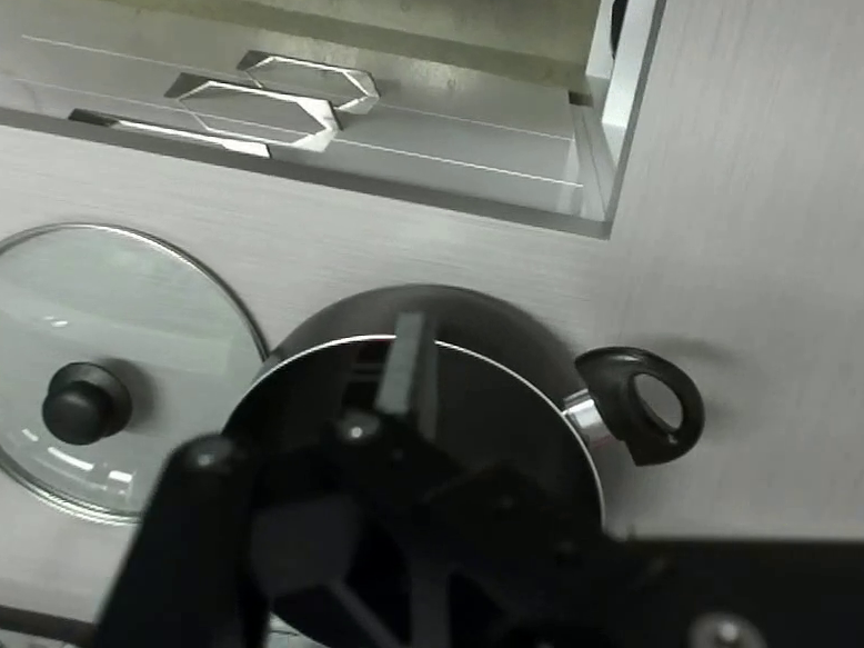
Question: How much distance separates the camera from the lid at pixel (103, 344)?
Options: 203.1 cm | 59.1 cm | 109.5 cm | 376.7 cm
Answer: 59.1 cm

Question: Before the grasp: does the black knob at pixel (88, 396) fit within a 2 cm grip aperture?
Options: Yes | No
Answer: No

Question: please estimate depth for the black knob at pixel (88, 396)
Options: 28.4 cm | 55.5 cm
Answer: 55.5 cm

